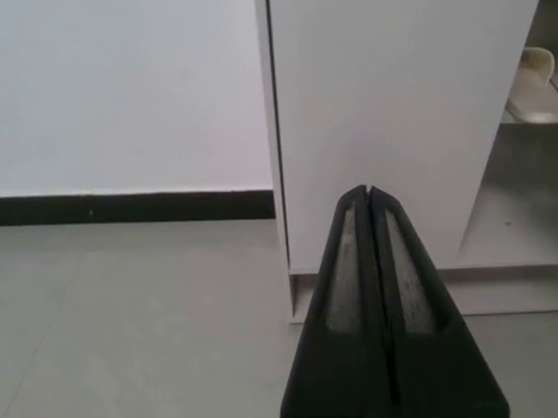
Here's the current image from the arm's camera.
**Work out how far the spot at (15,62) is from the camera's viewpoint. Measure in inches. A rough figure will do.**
29 inches

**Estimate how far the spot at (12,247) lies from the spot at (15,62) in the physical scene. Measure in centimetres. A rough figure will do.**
38 centimetres

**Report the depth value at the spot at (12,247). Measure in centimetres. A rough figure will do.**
92 centimetres

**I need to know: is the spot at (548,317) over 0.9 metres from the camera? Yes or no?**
No

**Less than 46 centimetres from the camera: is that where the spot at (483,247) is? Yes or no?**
No

